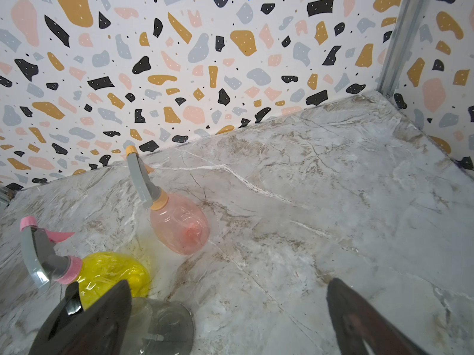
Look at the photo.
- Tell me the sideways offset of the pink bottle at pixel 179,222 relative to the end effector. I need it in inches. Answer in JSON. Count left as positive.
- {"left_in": 3.3}
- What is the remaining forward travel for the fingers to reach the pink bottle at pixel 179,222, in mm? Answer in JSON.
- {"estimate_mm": 191}
